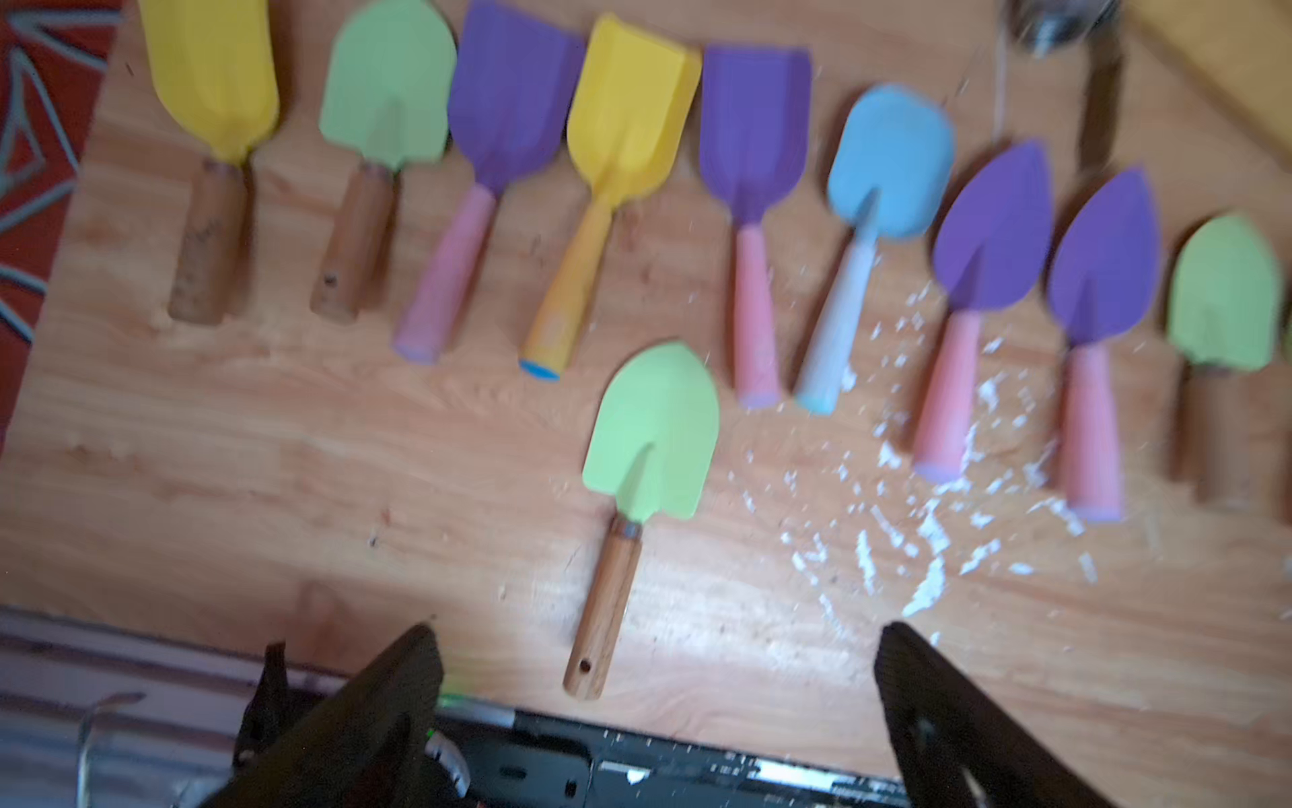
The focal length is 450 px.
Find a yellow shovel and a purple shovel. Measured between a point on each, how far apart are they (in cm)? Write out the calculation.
Yellow shovel: pixel (208, 40), depth: about 26.3 cm
Purple shovel: pixel (756, 96), depth: about 27.8 cm
Gap in the image plane: about 32.3 cm
Depth gap = 27.8 - 26.3 = 1.5 cm
Total distance = sqrt(gap in the image plane^2 + depth gap^2) = sqrt(32.3^2 + 1.5^2) = 32.3 cm
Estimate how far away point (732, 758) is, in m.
0.282
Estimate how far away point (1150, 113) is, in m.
0.314
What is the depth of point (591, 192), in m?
0.285
